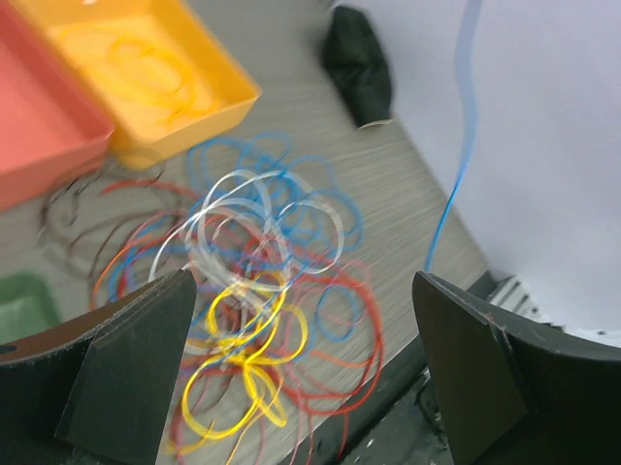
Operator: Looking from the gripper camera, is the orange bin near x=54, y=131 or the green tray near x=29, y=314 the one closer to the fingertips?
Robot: green tray
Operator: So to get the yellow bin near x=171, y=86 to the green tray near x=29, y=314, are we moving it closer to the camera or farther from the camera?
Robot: closer
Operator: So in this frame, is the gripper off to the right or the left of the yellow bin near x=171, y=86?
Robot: right
